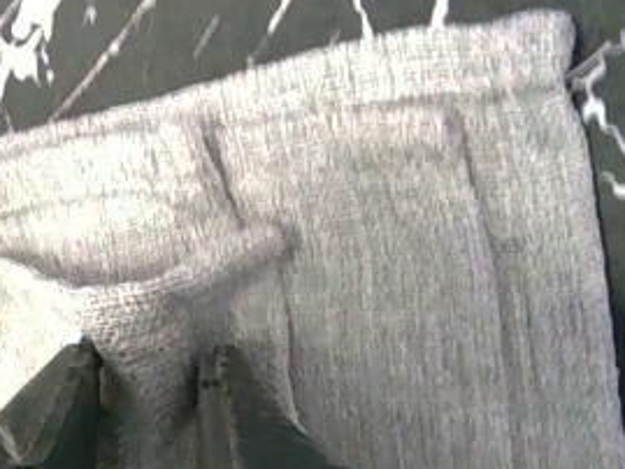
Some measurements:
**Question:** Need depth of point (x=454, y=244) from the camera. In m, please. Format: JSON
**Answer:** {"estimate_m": 0.136}

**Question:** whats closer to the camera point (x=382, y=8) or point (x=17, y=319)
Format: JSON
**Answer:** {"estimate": "point (x=382, y=8)"}

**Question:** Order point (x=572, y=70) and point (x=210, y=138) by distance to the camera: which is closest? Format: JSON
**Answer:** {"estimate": "point (x=572, y=70)"}

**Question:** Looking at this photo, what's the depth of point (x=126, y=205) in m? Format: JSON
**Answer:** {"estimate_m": 0.161}

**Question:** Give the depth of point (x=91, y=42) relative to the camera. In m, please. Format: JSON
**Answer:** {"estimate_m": 0.167}

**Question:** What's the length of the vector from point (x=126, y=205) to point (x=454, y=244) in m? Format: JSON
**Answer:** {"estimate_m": 0.055}

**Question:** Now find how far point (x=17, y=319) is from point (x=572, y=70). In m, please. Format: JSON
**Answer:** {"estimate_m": 0.102}

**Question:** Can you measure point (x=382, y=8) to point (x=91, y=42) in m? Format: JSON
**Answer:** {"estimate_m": 0.053}

